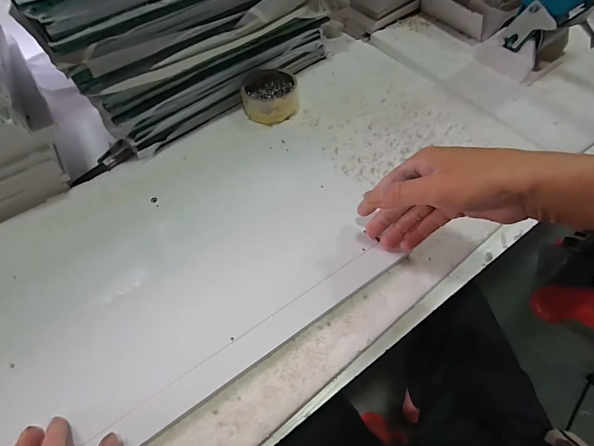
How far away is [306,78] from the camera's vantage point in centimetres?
55.8

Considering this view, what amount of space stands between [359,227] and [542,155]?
18.2cm

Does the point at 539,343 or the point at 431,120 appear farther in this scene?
the point at 539,343

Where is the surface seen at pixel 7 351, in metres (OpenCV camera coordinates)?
(-0.284, 0.126, 0.318)

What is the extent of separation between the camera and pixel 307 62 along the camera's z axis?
56.4cm

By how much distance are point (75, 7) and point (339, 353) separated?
1.422 feet

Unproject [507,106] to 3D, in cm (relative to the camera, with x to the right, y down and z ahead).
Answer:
(32.7, -18.0, 50.4)

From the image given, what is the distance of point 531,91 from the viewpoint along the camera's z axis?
52.2 centimetres

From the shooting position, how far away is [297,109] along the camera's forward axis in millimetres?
504

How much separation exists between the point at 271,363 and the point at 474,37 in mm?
654

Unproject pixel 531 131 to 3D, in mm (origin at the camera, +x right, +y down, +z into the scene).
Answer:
(342, -133, 471)

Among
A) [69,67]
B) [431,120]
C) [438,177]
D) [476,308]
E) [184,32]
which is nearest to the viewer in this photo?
[438,177]

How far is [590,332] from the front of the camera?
1.090m

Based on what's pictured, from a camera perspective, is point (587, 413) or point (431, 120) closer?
point (431, 120)

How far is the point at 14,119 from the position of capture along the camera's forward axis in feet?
1.143

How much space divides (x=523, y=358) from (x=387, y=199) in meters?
1.333

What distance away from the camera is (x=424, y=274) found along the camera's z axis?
0.355 m

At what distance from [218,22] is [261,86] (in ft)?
0.360

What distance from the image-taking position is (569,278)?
262 millimetres

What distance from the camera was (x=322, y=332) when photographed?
1.063ft

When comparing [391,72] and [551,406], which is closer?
[391,72]

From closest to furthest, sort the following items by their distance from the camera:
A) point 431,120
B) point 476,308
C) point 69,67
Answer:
1. point 69,67
2. point 431,120
3. point 476,308

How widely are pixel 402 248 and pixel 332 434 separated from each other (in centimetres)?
24.3
